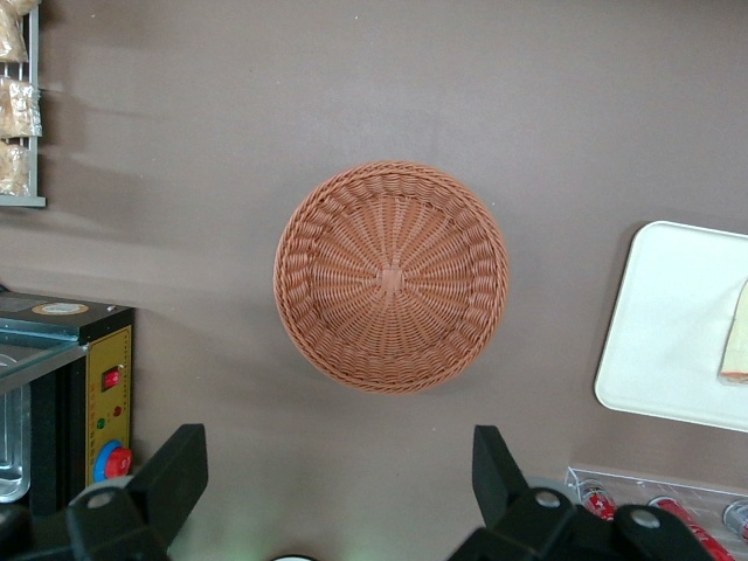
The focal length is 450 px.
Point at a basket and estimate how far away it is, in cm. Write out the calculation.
Location: (390, 283)
Edge pixels: (275, 277), (507, 277)
Span in pixels = 507 - 275 = 232 px
Real span ≈ 29.0 cm
Distance = focal length · real span / span in pixels = 450 · 29.0 / 232 = 56.2 cm
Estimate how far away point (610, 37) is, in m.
0.561
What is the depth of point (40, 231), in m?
0.630
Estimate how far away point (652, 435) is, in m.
0.645
